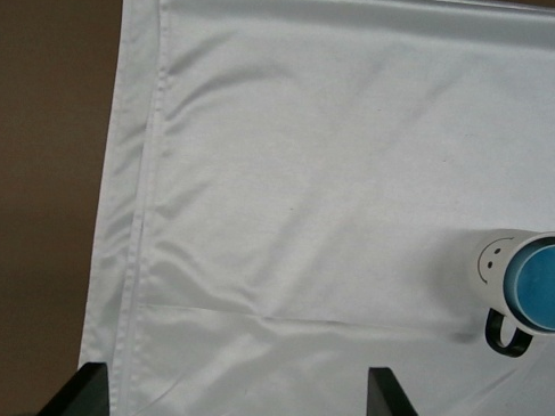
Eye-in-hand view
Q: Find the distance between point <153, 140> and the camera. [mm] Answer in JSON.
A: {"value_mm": 486}
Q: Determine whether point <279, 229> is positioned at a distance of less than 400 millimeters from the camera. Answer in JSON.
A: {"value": false}
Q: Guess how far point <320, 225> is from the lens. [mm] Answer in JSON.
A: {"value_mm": 481}
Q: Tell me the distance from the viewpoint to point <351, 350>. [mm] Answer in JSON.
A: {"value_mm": 484}
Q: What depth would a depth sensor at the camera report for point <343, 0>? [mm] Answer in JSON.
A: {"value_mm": 472}
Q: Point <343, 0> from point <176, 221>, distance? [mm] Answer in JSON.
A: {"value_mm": 297}
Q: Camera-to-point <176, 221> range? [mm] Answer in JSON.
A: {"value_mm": 488}
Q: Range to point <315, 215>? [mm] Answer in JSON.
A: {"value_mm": 481}
